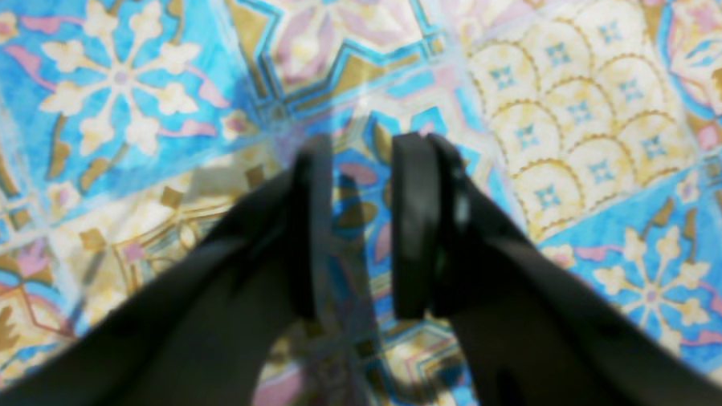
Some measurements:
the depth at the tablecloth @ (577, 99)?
Somewhere near 193 millimetres.

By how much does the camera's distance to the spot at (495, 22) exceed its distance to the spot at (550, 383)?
Something like 126 millimetres.

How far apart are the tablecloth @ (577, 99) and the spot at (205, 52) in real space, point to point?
They're about 164 millimetres apart.

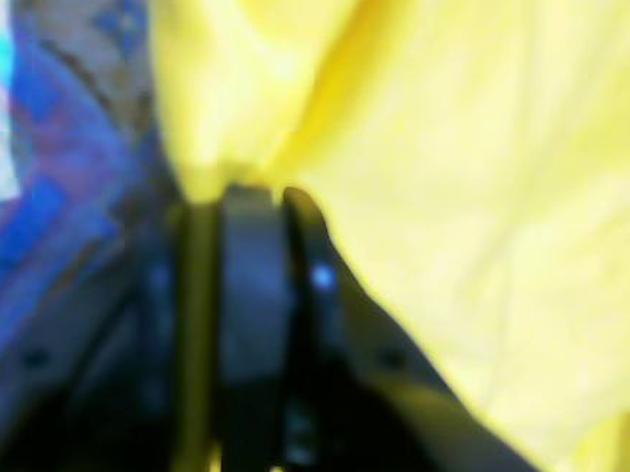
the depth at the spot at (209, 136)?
Somewhere near 136 millimetres.

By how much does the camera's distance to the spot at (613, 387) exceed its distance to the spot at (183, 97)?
Something like 104 millimetres.

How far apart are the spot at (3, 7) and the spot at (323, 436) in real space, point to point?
They're about 88 millimetres apart.

